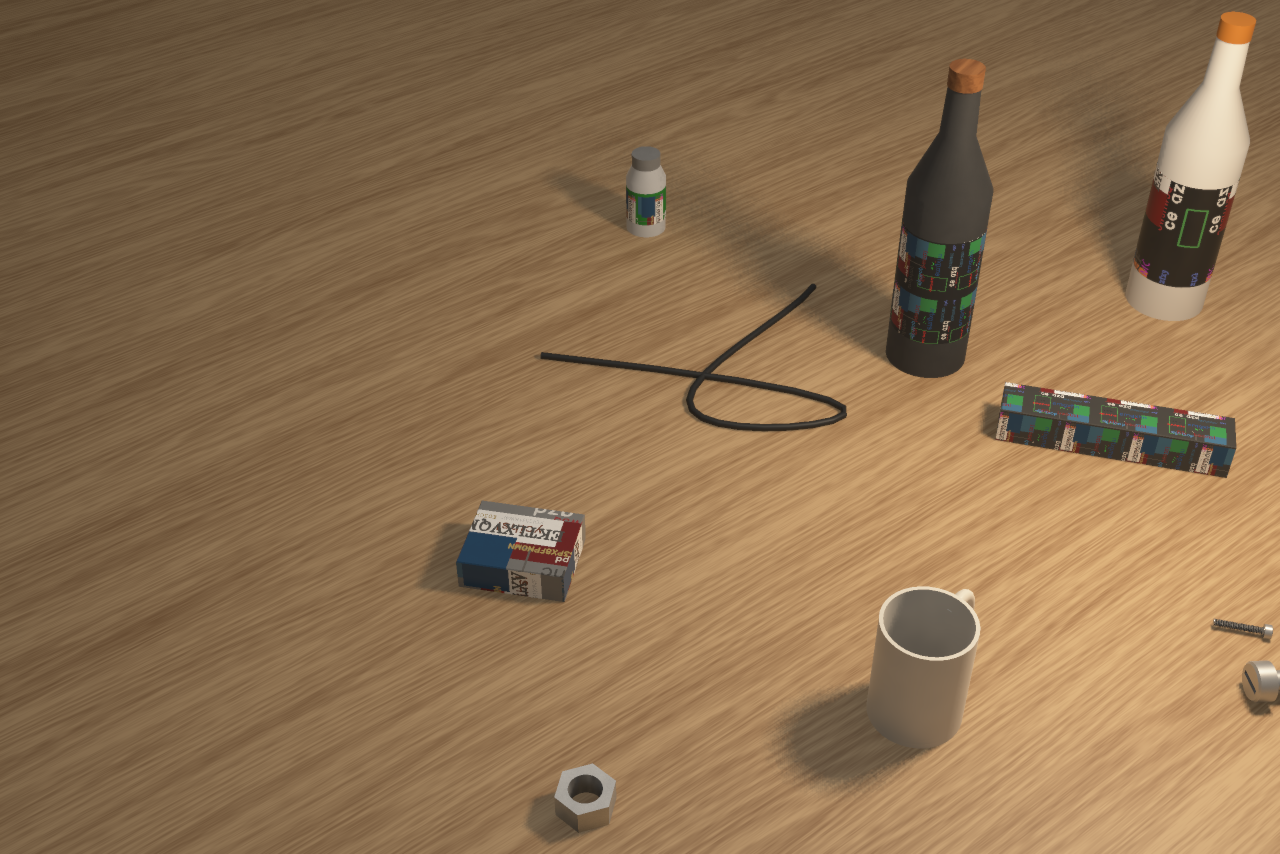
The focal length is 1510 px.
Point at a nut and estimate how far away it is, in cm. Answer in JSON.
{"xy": [585, 784], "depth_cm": 106.2}
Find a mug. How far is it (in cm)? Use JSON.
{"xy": [916, 683], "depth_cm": 105.4}
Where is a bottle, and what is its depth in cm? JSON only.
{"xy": [942, 238], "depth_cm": 133.4}
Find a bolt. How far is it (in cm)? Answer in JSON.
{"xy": [1248, 628], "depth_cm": 117.7}
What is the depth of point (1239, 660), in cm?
116.1
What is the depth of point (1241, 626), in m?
1.178
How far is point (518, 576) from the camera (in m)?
1.201
